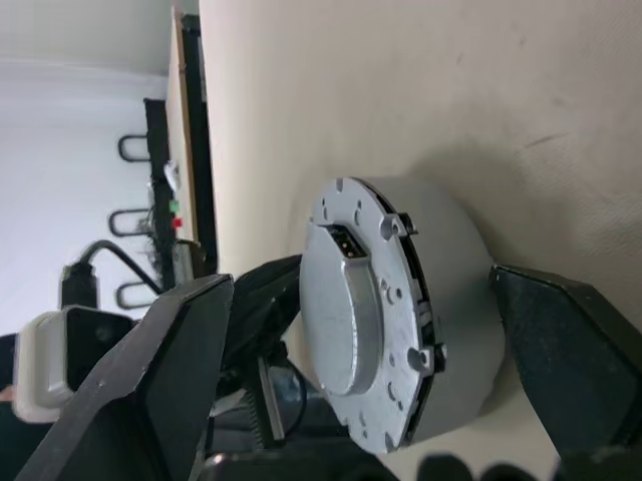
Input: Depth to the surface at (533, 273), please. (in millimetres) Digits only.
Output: 84
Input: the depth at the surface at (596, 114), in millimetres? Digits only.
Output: 88
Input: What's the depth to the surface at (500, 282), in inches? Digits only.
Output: 3.6
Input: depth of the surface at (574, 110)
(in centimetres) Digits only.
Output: 9.2
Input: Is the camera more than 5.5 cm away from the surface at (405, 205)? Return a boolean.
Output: true
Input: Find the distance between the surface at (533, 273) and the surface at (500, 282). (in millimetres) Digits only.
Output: 8
